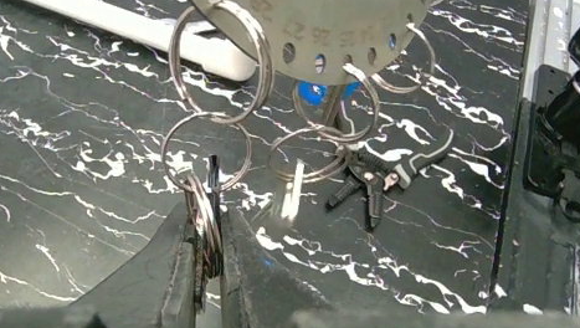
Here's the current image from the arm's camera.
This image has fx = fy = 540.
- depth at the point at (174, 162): 454 mm.
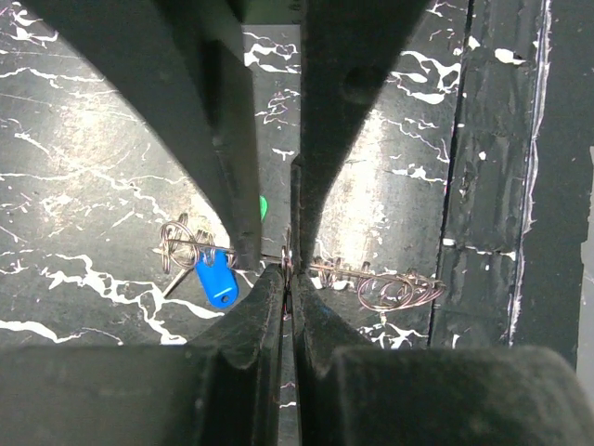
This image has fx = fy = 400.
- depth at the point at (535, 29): 343 mm.
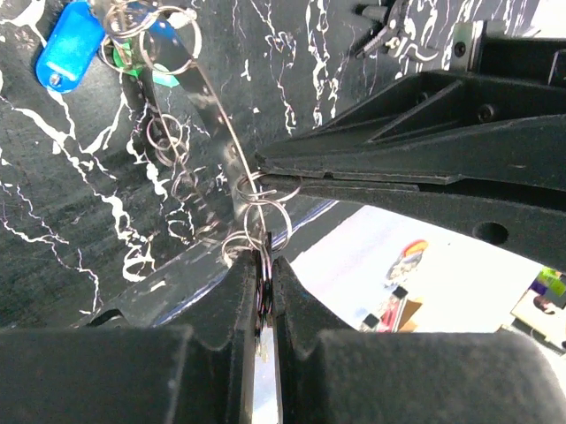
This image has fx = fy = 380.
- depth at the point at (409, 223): 727 mm.
